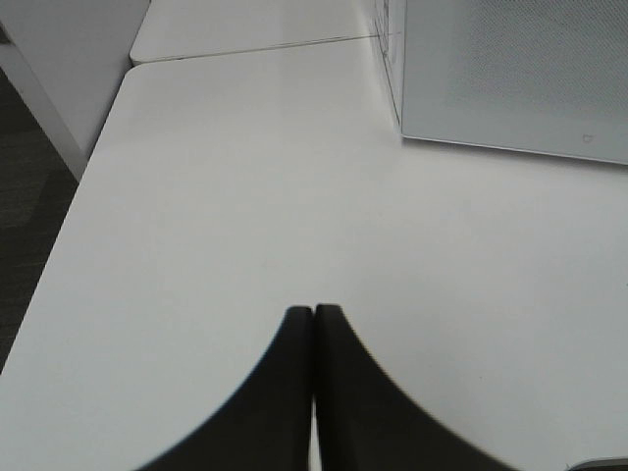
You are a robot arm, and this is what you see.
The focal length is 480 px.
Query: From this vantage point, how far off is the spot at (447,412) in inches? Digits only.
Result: 13.8
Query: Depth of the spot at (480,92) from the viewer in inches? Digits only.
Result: 19.0
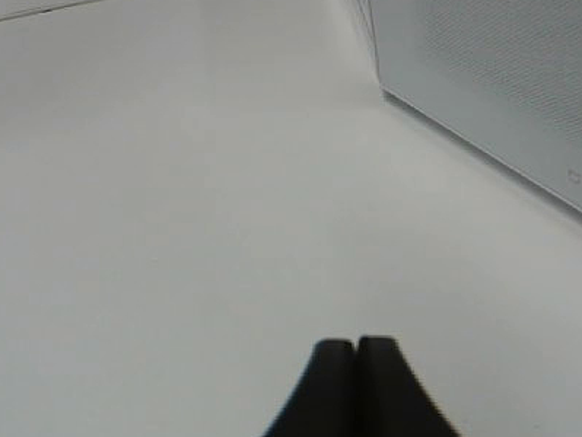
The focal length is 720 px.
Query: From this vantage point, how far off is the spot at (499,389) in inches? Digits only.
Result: 14.8
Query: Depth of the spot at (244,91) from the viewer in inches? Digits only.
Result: 23.0
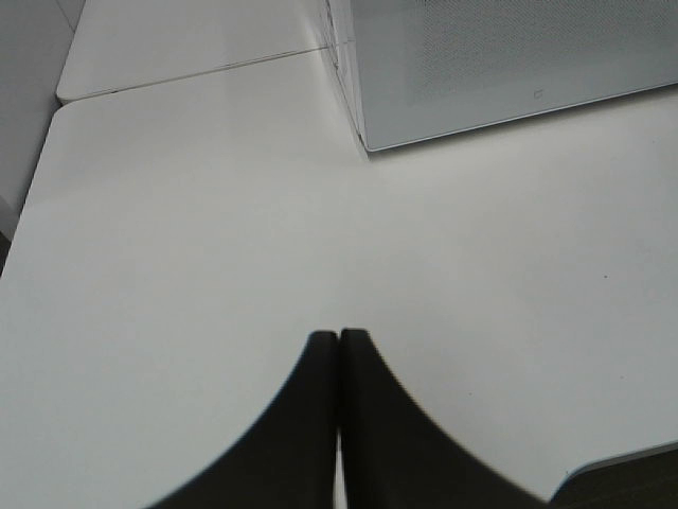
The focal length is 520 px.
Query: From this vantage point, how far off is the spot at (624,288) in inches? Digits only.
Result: 15.9
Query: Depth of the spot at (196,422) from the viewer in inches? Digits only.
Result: 15.2
